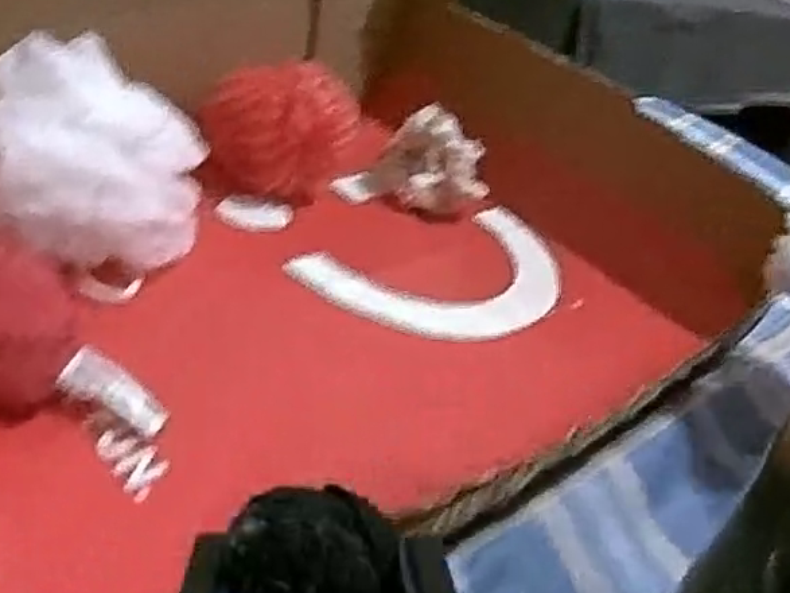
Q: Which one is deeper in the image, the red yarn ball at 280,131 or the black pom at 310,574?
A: The red yarn ball
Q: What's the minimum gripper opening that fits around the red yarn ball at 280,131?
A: 7.0 cm
